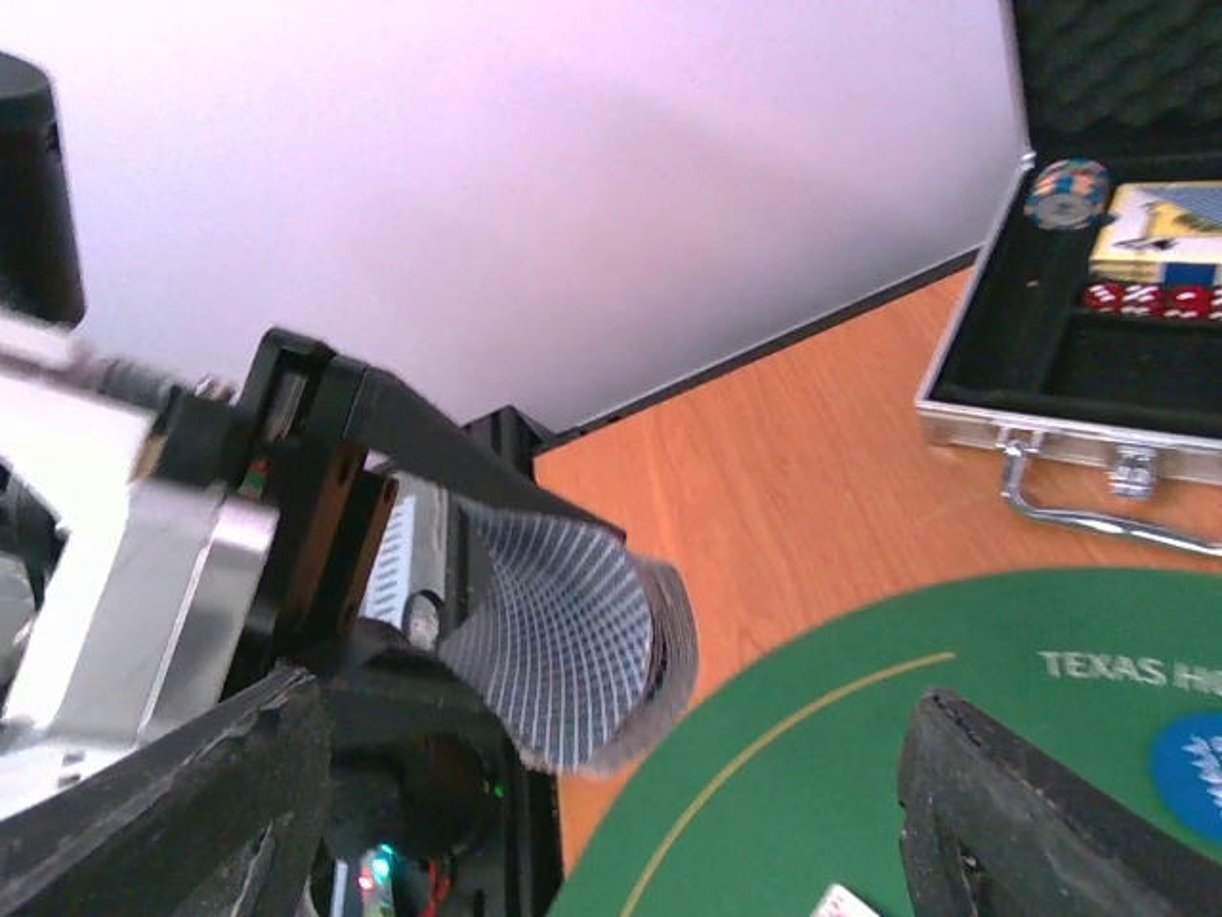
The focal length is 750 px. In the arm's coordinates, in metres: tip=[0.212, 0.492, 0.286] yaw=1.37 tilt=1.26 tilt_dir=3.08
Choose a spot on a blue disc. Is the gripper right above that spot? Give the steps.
Blue disc: at (1186, 755)
Going straight down, the gripper lands: below the image
Gap right in the image ≈ 0.114 m
Gap up in the image ≈ 0.066 m
Image right, in the arm's axes = (cos(yaw), sin(yaw)) = (cos(1.37), sin(1.37)) = (0.199, 0.980)
Image up, in the arm's axes = (-sin(yaw), cos(yaw)) = (-0.980, 0.199)
Move = gap right * image right + gap up * image up = 0.114 * (0.199, 0.980) + 0.066 * (-0.980, 0.199) = (-0.042, 0.125) m
New position = tip + move = (0.212, 0.492) + (-0.042, 0.125) = (0.170, 0.617) m
Length of the move = sqrt((-0.042)^2 + 0.125^2) = 0.132 m
Lined up (within 0.02 m)? 0.132 >= 0.02, so no
